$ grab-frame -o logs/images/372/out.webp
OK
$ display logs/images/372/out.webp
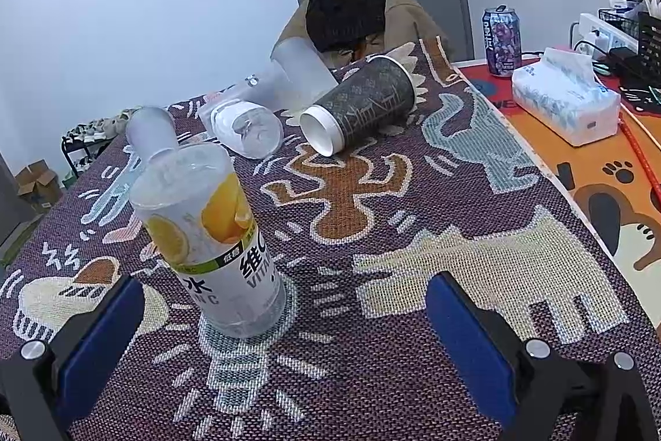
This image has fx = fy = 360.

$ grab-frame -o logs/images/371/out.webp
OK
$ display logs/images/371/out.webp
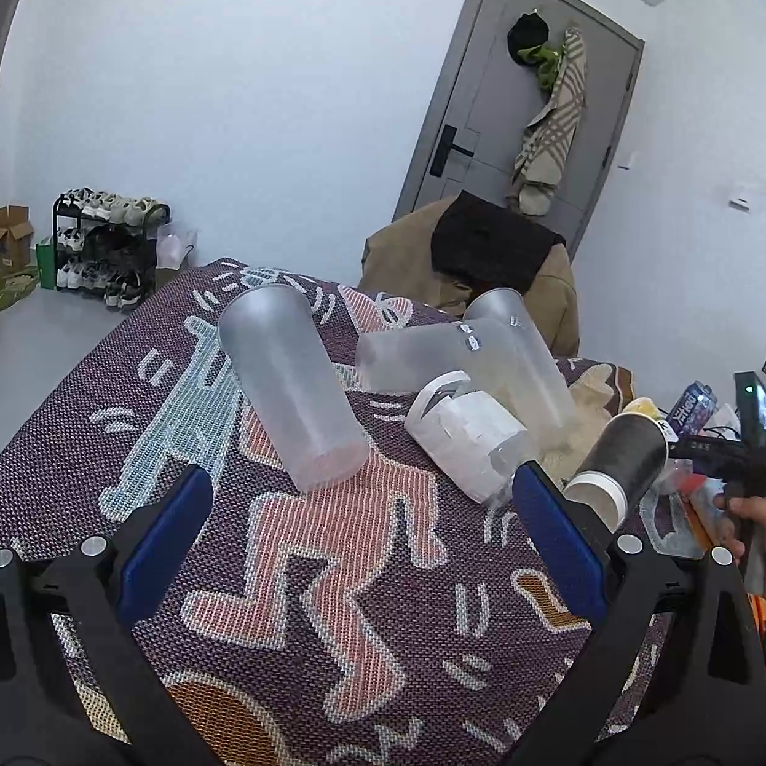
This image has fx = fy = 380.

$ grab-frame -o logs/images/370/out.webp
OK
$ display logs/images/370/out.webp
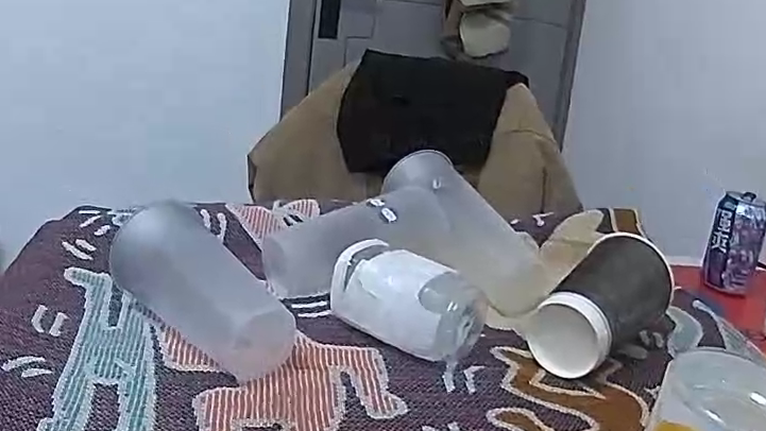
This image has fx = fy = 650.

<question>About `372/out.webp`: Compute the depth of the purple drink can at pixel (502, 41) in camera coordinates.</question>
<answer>Approximately 473 mm.</answer>
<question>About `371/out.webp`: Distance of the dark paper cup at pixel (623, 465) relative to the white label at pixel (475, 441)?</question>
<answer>Approximately 147 mm.</answer>
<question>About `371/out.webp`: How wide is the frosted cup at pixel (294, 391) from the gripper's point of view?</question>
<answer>Approximately 69 mm.</answer>
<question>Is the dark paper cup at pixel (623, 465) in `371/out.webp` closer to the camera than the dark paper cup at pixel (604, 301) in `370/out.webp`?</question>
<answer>Yes.</answer>
